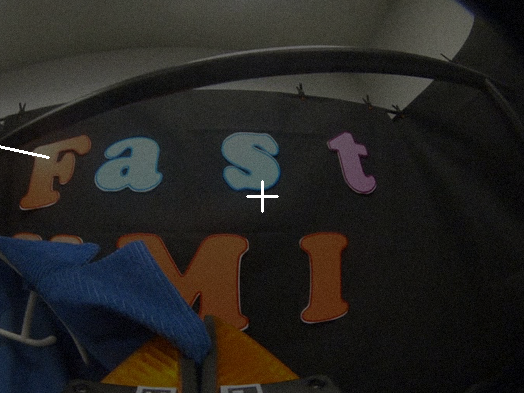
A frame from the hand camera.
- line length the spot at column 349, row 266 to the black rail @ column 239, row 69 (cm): 68.9
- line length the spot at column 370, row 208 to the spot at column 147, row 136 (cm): 83.2
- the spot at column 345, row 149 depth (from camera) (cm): 91.5
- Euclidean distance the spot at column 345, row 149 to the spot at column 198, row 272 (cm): 72.6
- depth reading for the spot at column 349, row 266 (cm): 67.7
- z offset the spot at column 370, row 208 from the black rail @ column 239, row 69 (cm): 66.9
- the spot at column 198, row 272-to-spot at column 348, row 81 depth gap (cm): 100.2
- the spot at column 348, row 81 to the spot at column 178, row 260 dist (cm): 177.0
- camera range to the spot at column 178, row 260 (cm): 59.4
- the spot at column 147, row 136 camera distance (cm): 79.5
